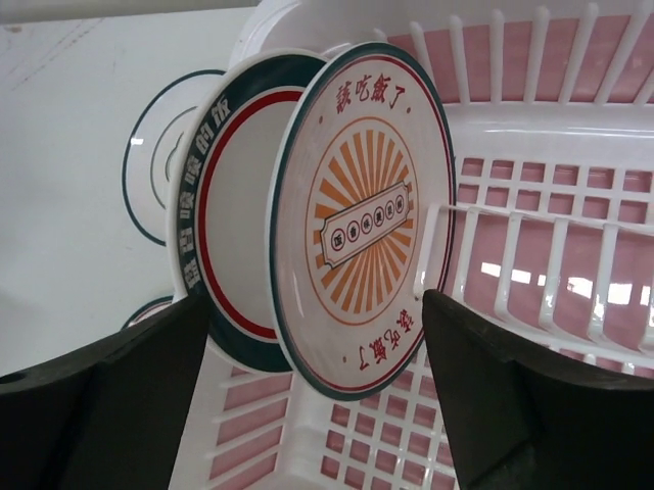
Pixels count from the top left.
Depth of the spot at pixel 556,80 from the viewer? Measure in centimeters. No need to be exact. ~23 centimeters
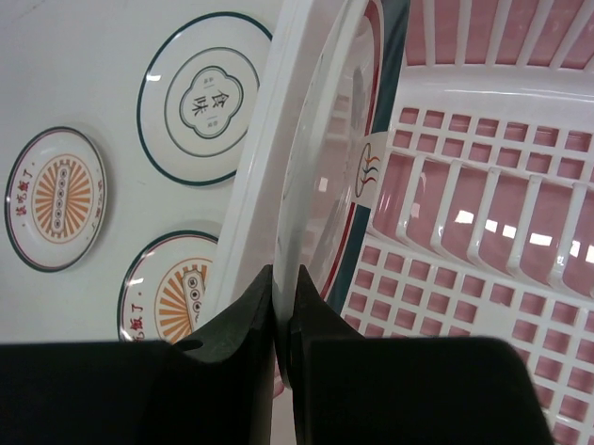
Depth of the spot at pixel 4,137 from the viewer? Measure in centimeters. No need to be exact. ~52 centimeters
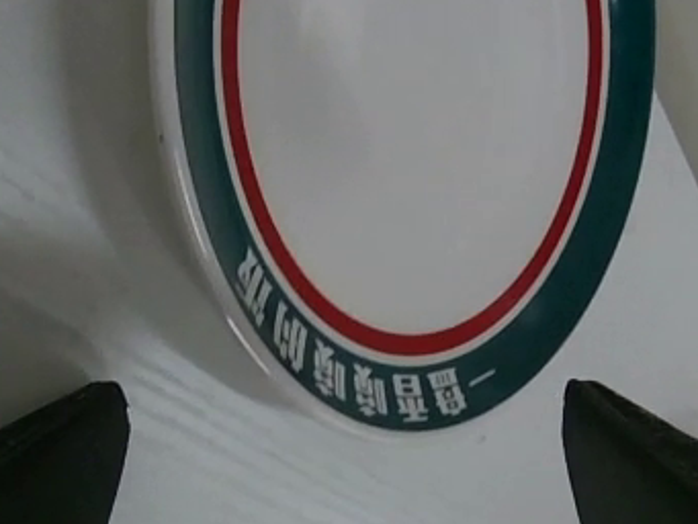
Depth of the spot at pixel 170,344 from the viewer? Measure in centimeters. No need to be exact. ~16 centimeters
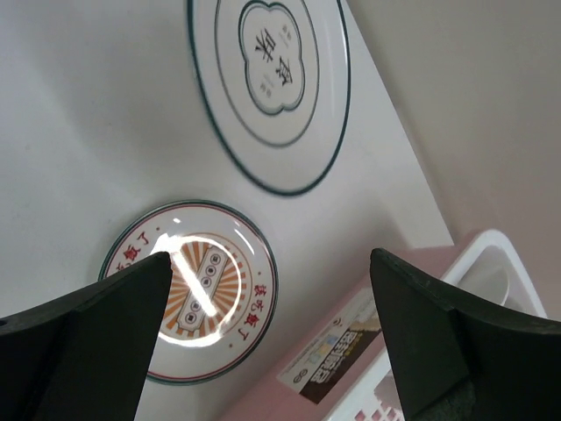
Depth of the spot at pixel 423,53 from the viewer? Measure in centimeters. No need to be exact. ~46 centimeters
